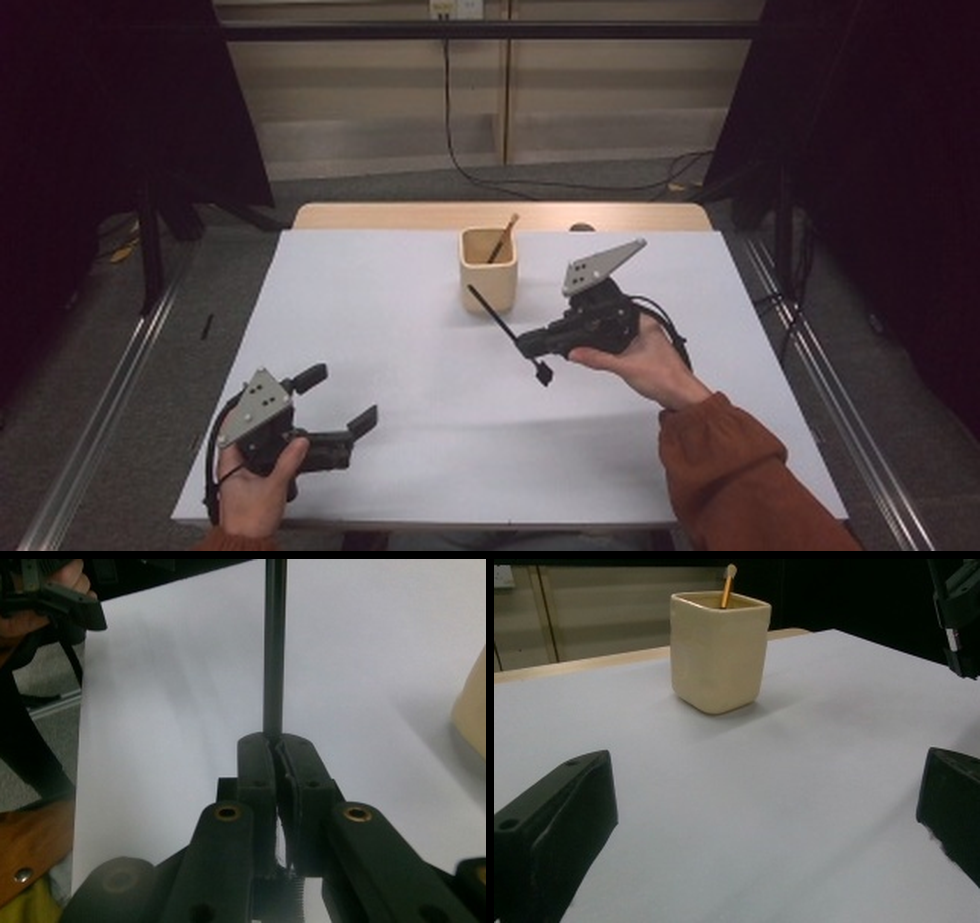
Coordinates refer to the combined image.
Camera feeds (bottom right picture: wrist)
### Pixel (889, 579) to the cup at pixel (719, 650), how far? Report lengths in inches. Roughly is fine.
It comes to 39 inches.

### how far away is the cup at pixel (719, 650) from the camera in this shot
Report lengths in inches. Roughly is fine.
It's roughly 12 inches from the lens.

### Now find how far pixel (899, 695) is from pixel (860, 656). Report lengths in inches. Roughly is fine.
I'd say 6 inches.

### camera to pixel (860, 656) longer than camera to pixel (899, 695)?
yes

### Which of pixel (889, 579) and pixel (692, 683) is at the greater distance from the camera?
I'd go with pixel (889, 579).

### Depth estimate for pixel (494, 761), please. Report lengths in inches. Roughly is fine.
It's about 10 inches away.

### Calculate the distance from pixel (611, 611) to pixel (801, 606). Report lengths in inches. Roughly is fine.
Looks like 33 inches.

